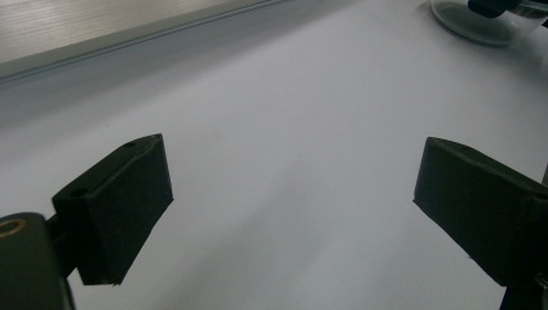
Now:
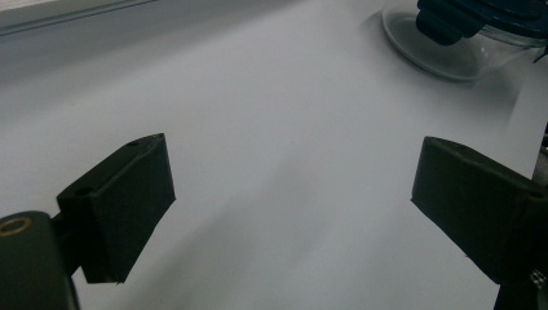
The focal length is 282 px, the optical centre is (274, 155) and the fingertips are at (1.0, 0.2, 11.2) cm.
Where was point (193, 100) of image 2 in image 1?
[204, 120]
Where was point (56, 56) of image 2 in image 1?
[89, 86]
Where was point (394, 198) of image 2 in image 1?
[405, 205]
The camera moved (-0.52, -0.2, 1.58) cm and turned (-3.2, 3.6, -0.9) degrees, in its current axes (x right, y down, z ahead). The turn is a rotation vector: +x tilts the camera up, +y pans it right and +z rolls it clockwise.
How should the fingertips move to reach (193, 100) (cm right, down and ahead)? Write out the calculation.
Same point in image 1: (204, 120)
Lens distortion: small
Without the rotation = (204, 120) rotated by (3.2, -3.6, 0.9) degrees = (185, 102)
Shift in x = 185 - 193 = -8 px, too small to triangulate
Depth ≈ 18.0 cm
Right of the camera = (x - centre x) · depth / focal length = (193 - 274) · 18.0 / 282 = -5.2 cm
Down from the camera = (y - centre y) · depth / focal length = (100 - 155) · 18.0 / 282 = -3.5 cm
From the fingertips = (right, down, depth) - fingertips = (-5.2, -3.5, 18.0) - (1.0, 0.2, 11.2) = (-6.2, -3.7, 6.8) cm
Is that point where the fingertips would close? no
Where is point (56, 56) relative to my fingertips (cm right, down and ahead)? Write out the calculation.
Same point in image 1: (89, 86)
Lens distortion: small
Without the rotation = (89, 86) rotated by (3.2, -3.6, 0.9) degrees = (61, 62)
Shift in y = 62 - 56 = 6 px, too small to triangulate
Depth ≈ 17.2 cm
Right of the camera ≈ -13.5 cm
Down from the camera ≈ -6.1 cm
From the fingertips = (right, down, depth) - fingertips = (-13.5, -6.1, 17.2) - (1.0, 0.2, 11.2) = (-14.5, -6.3, 6.0) cm
Is that point where the fingertips would close? no
